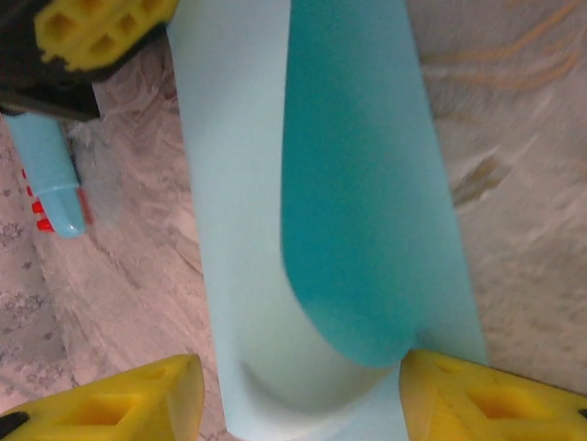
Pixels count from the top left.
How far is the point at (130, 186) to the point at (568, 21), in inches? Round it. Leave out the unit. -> 8
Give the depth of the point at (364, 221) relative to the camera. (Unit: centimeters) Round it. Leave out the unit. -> 10
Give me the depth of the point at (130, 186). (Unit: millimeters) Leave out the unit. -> 224
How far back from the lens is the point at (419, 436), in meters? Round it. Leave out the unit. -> 0.08
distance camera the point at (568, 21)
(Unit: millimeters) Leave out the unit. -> 62
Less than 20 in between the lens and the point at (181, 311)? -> yes
